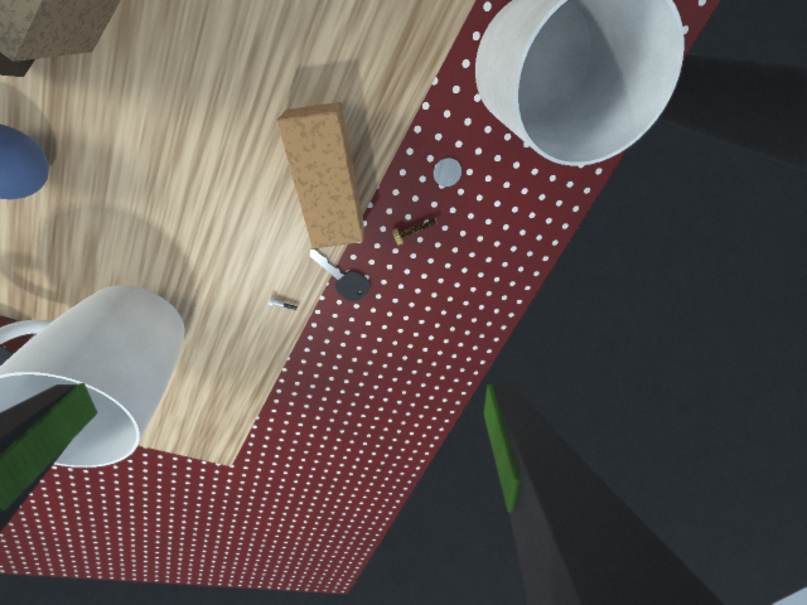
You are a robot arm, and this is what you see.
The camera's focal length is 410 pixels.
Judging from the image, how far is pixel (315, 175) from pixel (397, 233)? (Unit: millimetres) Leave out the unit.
76
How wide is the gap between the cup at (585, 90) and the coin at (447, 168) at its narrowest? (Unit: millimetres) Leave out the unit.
36
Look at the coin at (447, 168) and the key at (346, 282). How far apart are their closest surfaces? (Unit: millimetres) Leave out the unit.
92
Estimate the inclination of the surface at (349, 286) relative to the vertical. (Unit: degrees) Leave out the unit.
90
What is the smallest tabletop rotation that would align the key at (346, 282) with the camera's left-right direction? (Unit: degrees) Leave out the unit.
50
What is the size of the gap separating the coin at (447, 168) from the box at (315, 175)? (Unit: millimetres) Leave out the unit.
54
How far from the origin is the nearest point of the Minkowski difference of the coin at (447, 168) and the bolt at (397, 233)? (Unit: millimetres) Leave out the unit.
23
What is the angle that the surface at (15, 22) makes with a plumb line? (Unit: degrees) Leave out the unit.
90
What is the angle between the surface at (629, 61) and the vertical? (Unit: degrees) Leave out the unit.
1
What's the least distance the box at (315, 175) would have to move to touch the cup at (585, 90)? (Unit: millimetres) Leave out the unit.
84
